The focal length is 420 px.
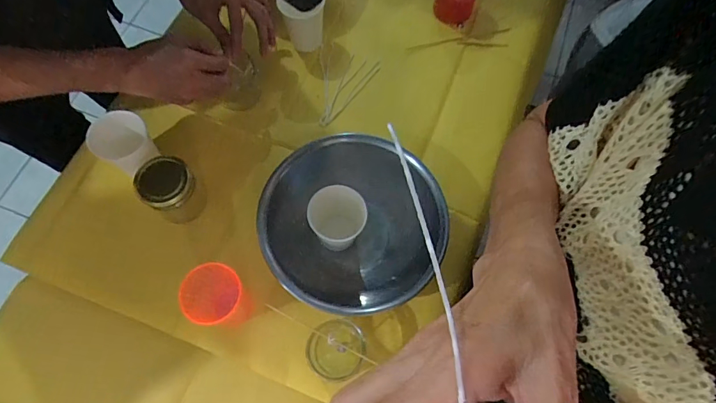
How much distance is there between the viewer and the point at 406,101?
73.5 centimetres

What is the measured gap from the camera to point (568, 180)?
0.998ft

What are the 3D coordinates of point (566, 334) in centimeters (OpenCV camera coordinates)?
(9.1, 5.8, 18.5)

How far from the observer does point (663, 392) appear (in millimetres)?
228

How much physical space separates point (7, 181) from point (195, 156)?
1.062 metres

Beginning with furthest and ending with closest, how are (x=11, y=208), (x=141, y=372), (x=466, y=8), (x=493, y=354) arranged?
1. (x=11, y=208)
2. (x=466, y=8)
3. (x=141, y=372)
4. (x=493, y=354)

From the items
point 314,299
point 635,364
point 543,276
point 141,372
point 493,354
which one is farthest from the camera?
point 141,372

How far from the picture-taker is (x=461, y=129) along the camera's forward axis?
70.3cm

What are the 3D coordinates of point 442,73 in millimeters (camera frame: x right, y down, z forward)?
(148, -222, 738)

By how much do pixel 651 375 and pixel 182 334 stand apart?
50.4 centimetres

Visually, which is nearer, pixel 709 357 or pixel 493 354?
pixel 493 354

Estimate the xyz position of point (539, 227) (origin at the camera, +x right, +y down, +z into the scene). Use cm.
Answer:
(10.3, 1.5, 24.0)

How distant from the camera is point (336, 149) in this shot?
1.918ft

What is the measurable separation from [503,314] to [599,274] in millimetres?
144

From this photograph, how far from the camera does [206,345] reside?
21.54 inches

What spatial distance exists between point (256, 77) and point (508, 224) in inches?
19.88

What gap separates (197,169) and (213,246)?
0.387 feet

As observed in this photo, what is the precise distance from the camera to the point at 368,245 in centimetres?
60.3

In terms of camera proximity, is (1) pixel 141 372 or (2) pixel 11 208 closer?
(1) pixel 141 372

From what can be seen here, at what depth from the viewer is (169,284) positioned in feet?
1.871

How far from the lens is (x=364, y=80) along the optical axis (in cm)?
71.6

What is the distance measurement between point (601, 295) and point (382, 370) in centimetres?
19.1
